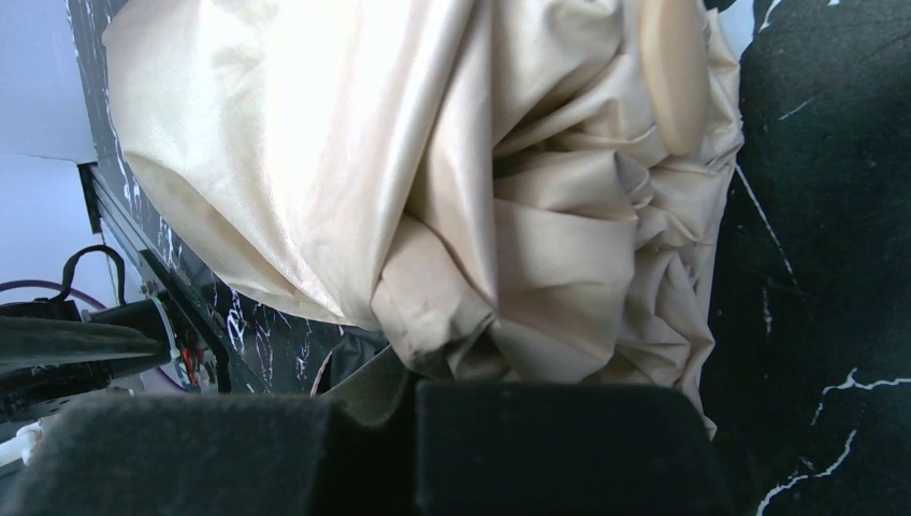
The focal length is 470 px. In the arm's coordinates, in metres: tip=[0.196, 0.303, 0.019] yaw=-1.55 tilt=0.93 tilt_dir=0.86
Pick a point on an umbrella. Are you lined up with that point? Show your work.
Umbrella: at (430, 161)
Where the gripper would land if it went straight down: (456, 307)
Error right in the picture ≈ 0.050 m, ignoring height (the point only appears left of the landing spot because of the viewpoint)
Error up in the picture ≈ 0.056 m
Picture right, in the arm's axes = (cos(yaw), sin(yaw)) = (cos(-1.55), sin(-1.55)) = (0.021, -1.000)
Picture up, in the arm's axes = (-sin(yaw), cos(yaw)) = (1.000, 0.021)
Move = error right · picture right + error up · picture up = 0.050 · (0.021, -1.000) + 0.056 · (1.000, 0.021) = (0.057, -0.049) m
Goal = tip + move = (0.196, 0.303) + (0.057, -0.049) = (0.253, 0.254) m
Distance to move = √(0.057² + (-0.049)²) = 0.075 m
Lined up (within 0.02 m)? 0.075 ≥ 0.02, so no
